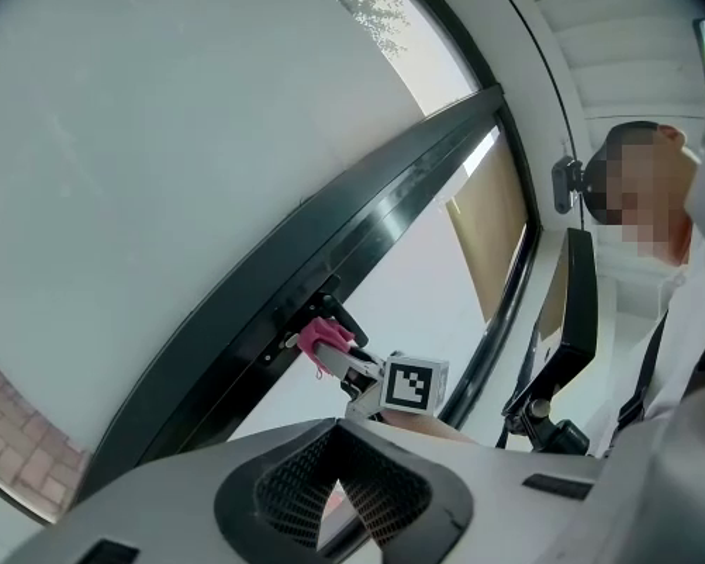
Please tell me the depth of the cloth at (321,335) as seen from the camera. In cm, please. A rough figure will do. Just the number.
32
